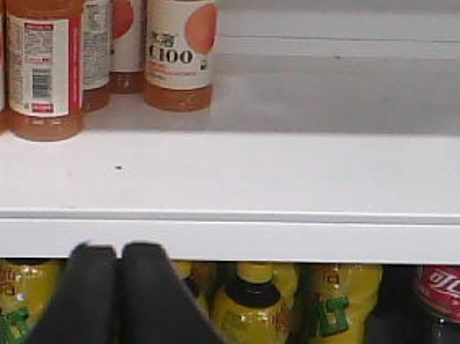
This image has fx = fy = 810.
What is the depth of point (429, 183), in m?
0.62
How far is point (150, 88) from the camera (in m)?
0.74
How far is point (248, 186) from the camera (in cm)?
60.9
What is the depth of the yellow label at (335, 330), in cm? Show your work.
Actual size ≈ 5.7 cm
Opposite edges: (304, 328), (365, 333)
Size in pixels = √((365 - 304)² + (333 - 328)²) = 61 px
Distance from the camera = focal length × actual size / size in pixels = 810 × 5.7 / 61 = 75.7 cm
